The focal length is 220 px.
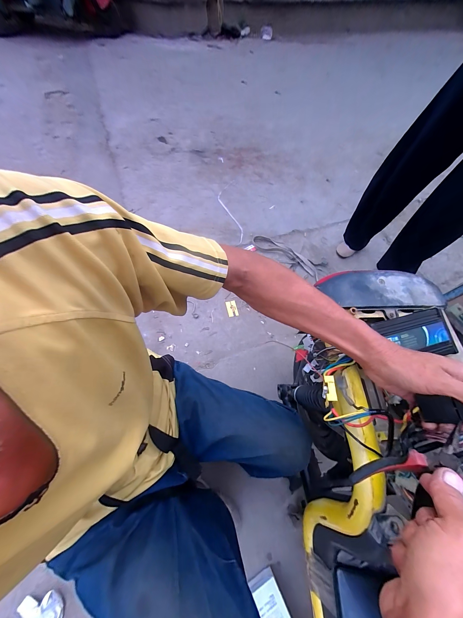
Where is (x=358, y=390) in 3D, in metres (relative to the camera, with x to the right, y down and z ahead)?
(0.217, 0.140, 0.369)

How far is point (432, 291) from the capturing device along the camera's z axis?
0.448m

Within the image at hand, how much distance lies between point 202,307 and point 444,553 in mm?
991

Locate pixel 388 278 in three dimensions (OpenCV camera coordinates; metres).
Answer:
(0.334, -0.064, 0.459)

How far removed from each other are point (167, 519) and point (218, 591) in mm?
132

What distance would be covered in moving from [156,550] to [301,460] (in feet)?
1.015

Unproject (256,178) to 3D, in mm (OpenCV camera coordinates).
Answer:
(169, -890, 1467)

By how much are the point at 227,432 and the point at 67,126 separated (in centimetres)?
216.0

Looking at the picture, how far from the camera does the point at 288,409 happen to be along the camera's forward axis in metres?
0.550

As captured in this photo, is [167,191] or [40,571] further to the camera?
[167,191]

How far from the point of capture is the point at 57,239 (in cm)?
17.3

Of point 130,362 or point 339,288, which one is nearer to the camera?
point 130,362

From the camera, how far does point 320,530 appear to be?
1.502 feet

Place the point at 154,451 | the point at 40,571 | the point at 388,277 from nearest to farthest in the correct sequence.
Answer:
the point at 154,451
the point at 388,277
the point at 40,571

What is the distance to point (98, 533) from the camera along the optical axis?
372 mm

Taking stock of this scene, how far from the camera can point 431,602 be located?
12.8cm

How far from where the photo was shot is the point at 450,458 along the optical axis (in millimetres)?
219

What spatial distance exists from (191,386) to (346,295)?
1.333 ft

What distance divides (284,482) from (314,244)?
47.06 inches

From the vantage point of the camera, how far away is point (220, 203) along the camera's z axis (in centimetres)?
134.6

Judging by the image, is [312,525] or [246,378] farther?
[246,378]

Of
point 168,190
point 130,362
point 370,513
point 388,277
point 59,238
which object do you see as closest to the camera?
point 59,238

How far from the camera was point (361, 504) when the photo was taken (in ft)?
1.095
